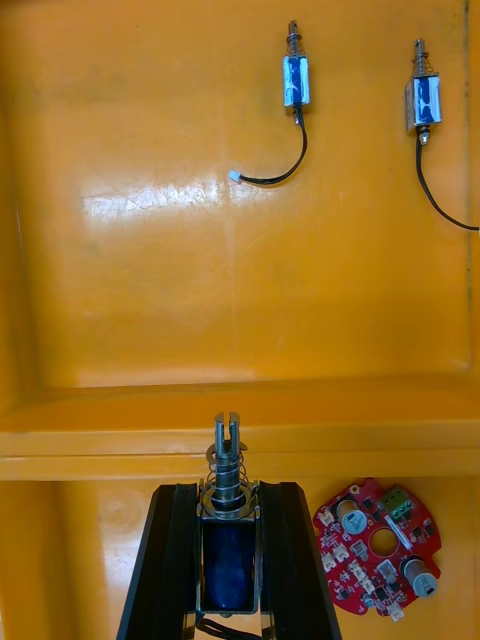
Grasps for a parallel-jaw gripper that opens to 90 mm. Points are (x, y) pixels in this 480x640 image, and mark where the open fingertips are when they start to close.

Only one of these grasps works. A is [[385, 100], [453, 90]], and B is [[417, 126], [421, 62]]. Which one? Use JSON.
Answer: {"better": "A", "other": "too_narrow"}

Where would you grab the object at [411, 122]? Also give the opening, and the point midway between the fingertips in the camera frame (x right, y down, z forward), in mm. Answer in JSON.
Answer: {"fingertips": [[387, 98], [451, 91]], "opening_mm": 37, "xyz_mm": [114, -130, 234]}

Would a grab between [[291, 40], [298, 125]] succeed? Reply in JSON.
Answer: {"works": false, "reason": "slips"}

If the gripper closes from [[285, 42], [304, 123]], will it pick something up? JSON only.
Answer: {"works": false, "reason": "too_narrow"}

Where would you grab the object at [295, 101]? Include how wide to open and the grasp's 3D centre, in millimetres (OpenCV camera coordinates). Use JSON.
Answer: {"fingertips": [[265, 79], [324, 74]], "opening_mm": 36, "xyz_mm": [40, -145, 242]}

